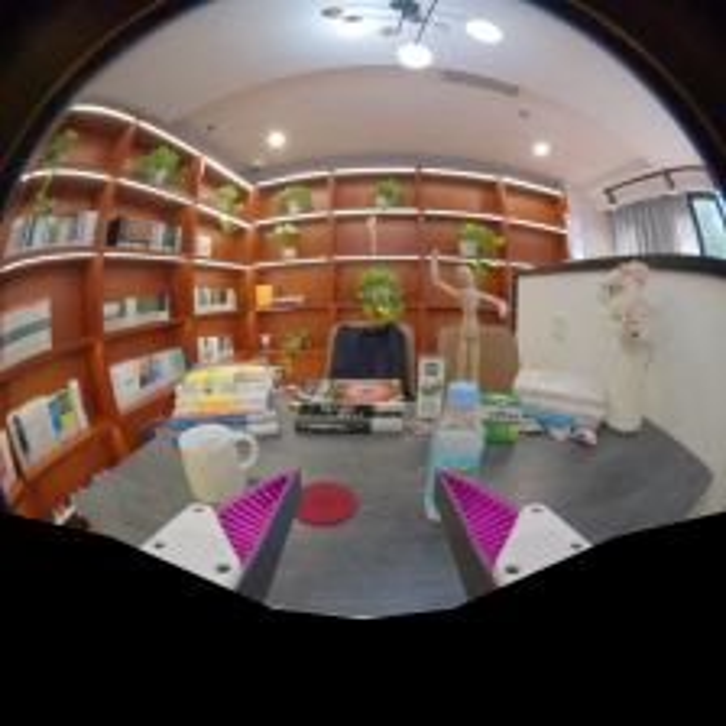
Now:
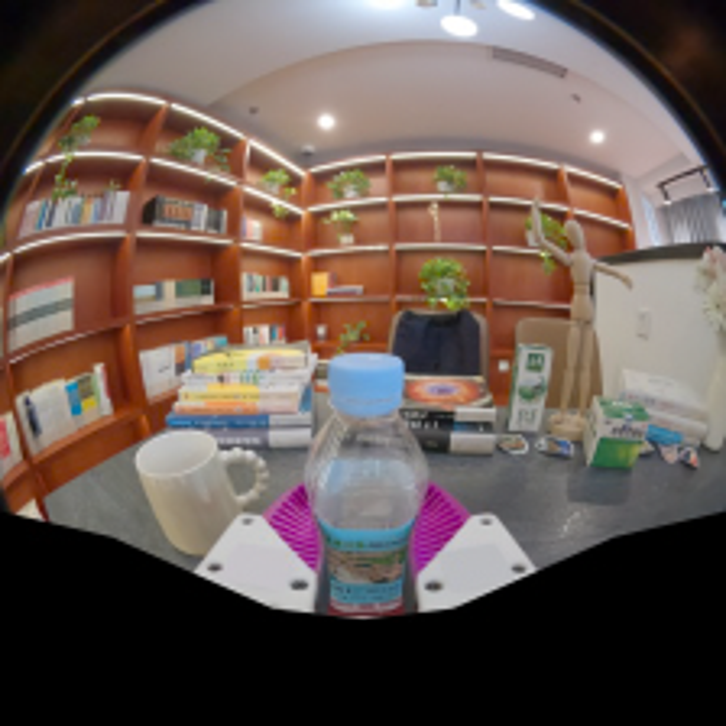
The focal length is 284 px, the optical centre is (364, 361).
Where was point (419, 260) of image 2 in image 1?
[357, 271]
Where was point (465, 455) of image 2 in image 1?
[382, 433]
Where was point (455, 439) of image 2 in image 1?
[375, 423]
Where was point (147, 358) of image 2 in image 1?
[116, 372]
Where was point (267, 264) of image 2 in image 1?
[215, 277]
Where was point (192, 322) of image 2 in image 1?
[152, 337]
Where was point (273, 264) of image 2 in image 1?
[221, 277]
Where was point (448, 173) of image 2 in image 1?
[387, 188]
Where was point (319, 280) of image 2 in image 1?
[263, 291]
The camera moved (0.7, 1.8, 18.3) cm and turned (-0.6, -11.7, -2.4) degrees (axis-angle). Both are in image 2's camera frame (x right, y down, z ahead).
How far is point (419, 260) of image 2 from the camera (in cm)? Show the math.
Match in image 1: (357, 271)
Lens distortion: small
Corrected for the turn = (357, 271) rotated by (0.6, 11.7, 2.4) degrees = (420, 267)
Parallax in y = 267 − 260 = 7 px, too small to triangulate
Depth by eye ≈ 226.3 cm
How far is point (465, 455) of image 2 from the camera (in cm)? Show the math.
Match in image 1: (382, 433)
Lens distortion: too large to triangulate
Depth by eye ≈ 34.1 cm
